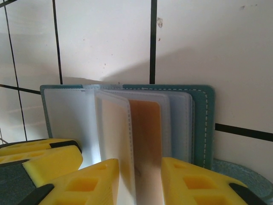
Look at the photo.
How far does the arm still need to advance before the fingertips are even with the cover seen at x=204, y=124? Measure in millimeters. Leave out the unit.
7
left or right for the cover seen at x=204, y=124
right
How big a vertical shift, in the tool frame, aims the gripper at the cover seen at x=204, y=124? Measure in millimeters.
up: 23
